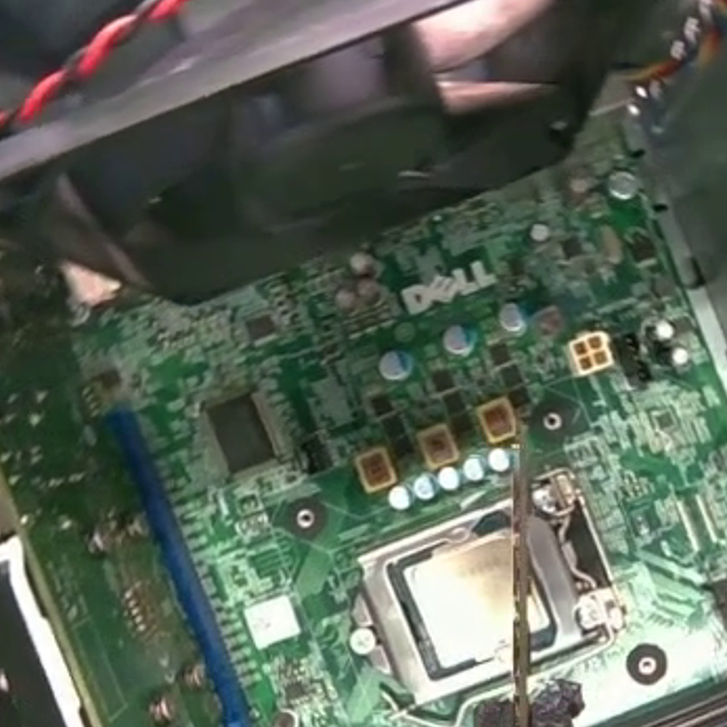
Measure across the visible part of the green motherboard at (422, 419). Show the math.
Real size ≈ 17.8 cm
Edge pixels: (27, 558), (695, 324)
Size in the image = sqrt((695 - 27)^2 + (558 - 324)^2) = 708 px
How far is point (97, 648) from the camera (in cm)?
17.1
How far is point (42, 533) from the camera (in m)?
0.169
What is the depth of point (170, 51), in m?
0.092
